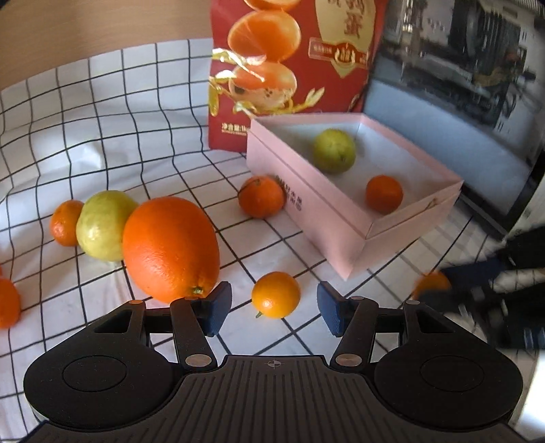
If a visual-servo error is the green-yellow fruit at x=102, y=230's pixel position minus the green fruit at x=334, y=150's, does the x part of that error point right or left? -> Left
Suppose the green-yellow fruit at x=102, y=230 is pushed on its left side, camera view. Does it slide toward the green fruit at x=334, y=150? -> Yes
